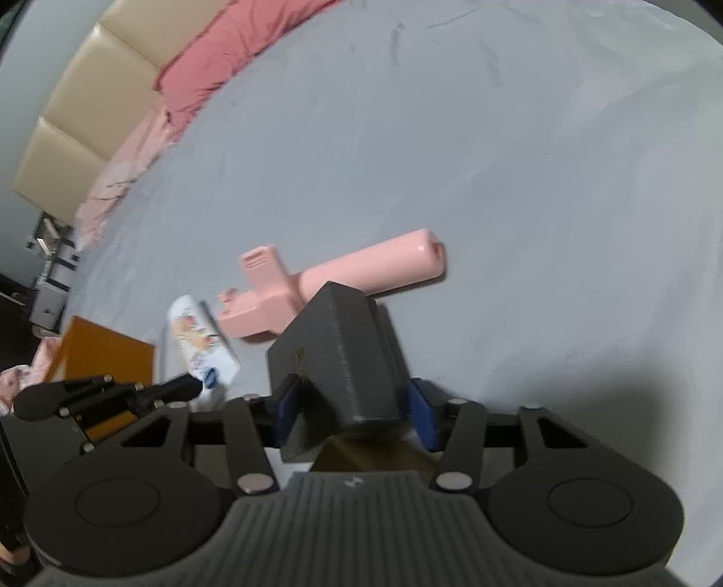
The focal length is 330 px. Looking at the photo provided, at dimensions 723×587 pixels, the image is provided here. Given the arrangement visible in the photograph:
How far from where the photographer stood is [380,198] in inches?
9.56

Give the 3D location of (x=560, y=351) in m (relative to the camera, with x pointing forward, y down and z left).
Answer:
(0.141, 0.024, -0.099)

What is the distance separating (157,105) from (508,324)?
126.6cm

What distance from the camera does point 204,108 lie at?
28.55 inches

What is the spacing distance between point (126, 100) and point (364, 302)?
136.8 cm

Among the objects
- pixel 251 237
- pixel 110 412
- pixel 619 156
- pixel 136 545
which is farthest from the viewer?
pixel 251 237

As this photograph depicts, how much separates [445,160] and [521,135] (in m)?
0.060

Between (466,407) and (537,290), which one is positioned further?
(537,290)

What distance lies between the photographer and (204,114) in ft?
2.310

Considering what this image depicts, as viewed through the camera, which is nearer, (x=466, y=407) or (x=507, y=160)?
(x=466, y=407)

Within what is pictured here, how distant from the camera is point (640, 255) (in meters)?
0.129

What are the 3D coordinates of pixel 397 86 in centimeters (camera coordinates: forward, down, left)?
(29.1, -21.7, -4.3)

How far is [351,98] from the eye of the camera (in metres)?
0.327

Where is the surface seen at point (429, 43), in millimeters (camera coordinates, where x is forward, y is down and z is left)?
(299, -297, -86)

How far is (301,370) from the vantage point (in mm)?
154

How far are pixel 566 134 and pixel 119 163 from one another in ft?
4.375

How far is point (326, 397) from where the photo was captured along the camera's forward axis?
0.135 metres

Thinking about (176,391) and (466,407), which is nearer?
(466,407)

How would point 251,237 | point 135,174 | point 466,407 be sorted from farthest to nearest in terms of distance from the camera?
point 135,174 > point 251,237 > point 466,407

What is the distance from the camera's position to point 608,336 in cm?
12.9

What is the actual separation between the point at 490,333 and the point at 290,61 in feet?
2.017

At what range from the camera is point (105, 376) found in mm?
220

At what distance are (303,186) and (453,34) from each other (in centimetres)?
25.4
